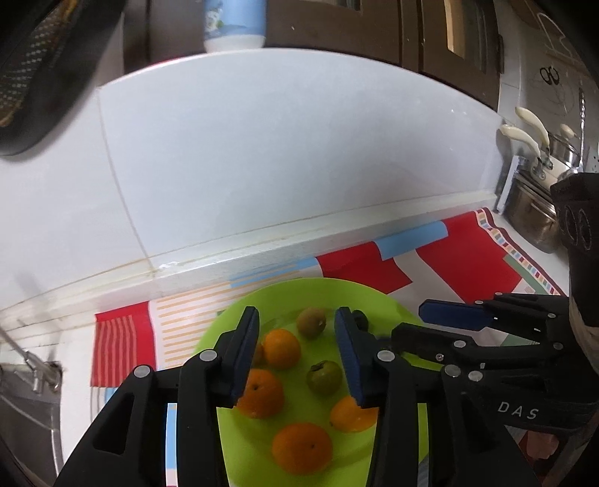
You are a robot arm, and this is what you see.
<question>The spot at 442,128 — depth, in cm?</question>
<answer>Estimated at 24.6 cm.</answer>
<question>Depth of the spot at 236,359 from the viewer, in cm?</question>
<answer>The depth is 8.1 cm.</answer>
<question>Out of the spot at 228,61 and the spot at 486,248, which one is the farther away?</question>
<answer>the spot at 486,248</answer>
